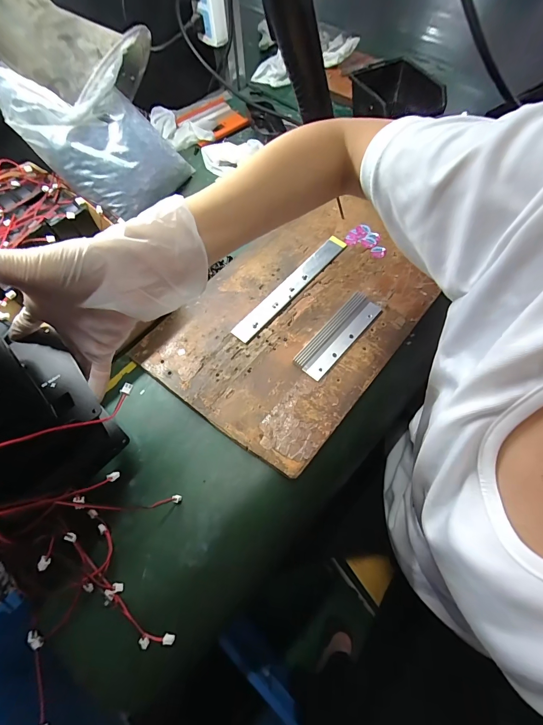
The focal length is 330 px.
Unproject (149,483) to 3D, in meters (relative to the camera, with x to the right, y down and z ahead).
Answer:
(-0.131, 0.130, 0.357)

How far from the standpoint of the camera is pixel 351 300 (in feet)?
1.399

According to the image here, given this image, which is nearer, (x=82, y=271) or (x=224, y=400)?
(x=82, y=271)

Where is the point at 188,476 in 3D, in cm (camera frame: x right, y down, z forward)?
(-8.9, 12.3, 35.9)

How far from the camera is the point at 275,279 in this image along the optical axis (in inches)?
17.89

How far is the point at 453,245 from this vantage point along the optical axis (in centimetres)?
23.0

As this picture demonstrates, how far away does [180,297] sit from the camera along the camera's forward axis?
252 millimetres

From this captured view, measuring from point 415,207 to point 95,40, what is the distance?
45.1cm

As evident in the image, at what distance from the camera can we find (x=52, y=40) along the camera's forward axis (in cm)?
40.2

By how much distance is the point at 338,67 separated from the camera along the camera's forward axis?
0.661 metres

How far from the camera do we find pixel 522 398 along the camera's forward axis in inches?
7.38

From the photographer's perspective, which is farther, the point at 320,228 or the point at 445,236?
the point at 320,228

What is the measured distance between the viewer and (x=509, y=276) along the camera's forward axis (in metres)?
0.191

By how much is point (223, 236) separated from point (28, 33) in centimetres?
41.6

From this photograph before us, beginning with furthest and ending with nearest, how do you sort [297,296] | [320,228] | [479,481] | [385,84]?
[385,84]
[320,228]
[297,296]
[479,481]

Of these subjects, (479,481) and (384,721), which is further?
(384,721)

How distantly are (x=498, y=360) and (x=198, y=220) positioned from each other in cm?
21.0

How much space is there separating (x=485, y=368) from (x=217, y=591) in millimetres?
981

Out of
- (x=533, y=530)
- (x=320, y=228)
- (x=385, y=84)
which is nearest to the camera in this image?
(x=533, y=530)

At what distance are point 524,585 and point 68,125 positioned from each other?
59.9 cm

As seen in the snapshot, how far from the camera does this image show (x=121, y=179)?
0.448 metres

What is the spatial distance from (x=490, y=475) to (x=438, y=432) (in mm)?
39

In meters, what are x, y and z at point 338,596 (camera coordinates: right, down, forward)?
(0.191, 0.660, 0.940)
